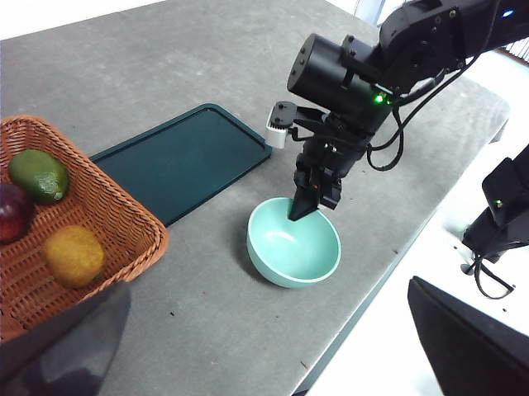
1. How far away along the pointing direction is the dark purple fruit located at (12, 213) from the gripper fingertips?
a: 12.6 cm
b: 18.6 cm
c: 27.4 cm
c: 27.4 cm
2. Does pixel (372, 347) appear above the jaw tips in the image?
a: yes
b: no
b: no
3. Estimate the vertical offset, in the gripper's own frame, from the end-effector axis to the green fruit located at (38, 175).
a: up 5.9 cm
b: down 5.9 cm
b: down 5.9 cm
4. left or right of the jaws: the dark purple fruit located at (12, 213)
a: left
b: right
a: left
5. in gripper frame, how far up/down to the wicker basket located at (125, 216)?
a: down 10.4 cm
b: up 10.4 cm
a: down 10.4 cm
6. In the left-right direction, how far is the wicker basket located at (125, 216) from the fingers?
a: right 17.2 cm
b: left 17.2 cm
b: left 17.2 cm
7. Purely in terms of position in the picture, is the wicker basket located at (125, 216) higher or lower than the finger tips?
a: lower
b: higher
b: higher
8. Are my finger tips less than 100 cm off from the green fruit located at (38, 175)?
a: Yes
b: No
a: Yes
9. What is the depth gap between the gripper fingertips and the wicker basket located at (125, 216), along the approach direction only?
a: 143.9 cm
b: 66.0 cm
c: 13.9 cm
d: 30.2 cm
d: 30.2 cm
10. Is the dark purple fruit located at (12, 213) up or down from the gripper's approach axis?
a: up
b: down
b: down
